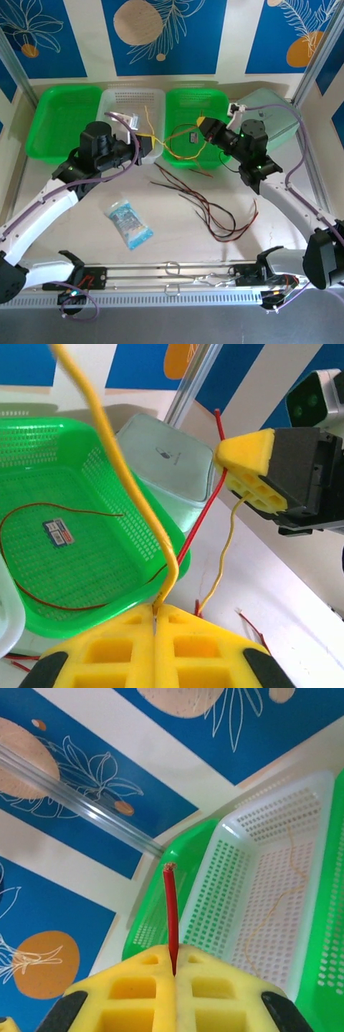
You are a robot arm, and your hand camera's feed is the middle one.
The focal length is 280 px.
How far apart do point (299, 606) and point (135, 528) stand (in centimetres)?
38.7

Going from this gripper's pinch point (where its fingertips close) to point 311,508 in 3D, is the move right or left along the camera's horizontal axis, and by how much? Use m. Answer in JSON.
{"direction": "right", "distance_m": 0.097}

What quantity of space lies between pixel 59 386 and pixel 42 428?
0.106 metres

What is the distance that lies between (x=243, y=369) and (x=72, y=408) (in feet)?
1.387

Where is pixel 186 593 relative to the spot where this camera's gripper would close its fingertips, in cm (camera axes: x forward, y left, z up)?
(40.8, -3.1, -10.1)

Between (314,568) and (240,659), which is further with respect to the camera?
(314,568)

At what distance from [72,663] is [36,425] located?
51.2 centimetres

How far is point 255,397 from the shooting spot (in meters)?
0.701

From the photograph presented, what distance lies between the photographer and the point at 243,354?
68.9 cm

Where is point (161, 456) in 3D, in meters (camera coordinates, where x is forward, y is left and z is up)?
(0.607, 0.023, 0.129)

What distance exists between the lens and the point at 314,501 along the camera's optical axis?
19.4cm

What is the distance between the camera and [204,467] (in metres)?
0.645

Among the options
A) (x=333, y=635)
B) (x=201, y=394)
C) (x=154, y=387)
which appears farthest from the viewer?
(x=201, y=394)

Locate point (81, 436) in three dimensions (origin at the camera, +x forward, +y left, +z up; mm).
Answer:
(533, 176, 153)

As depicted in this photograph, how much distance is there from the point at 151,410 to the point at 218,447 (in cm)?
63.5

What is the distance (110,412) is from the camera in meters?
0.681

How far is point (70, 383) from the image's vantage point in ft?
1.784

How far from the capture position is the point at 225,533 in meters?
0.665

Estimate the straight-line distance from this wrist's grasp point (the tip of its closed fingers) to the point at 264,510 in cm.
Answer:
15.5

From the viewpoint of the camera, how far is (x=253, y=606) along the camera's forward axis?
0.550 metres

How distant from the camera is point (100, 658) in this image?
0.231ft

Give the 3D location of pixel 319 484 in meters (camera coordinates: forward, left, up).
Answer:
(0.198, -0.100, 0.021)

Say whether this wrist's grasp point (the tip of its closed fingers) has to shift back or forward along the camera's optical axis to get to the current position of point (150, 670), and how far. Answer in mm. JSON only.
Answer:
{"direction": "back", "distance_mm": 35}

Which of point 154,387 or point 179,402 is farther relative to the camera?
point 179,402

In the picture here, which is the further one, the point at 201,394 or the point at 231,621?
the point at 201,394

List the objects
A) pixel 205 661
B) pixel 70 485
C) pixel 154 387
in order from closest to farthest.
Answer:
pixel 205 661 < pixel 70 485 < pixel 154 387

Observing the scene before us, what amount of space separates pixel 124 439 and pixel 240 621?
417 mm
